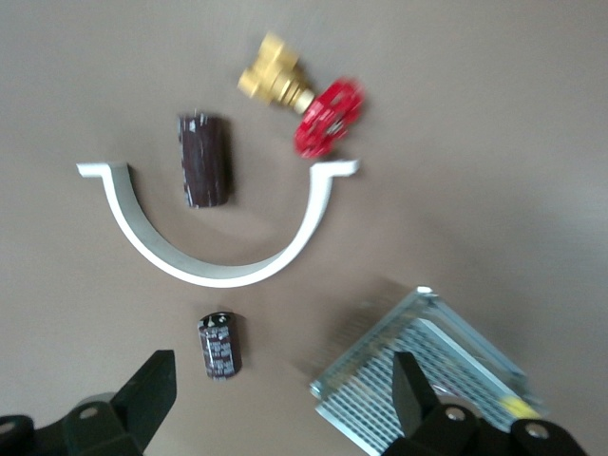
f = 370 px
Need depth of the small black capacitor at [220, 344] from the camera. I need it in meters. 0.282 meters or so.
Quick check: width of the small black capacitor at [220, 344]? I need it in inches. It measures about 1.1 inches.
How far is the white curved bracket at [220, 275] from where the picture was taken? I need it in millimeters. Its depth is about 275 millimeters.
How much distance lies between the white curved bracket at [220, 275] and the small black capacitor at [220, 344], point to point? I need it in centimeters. Looks like 5.4 centimeters.
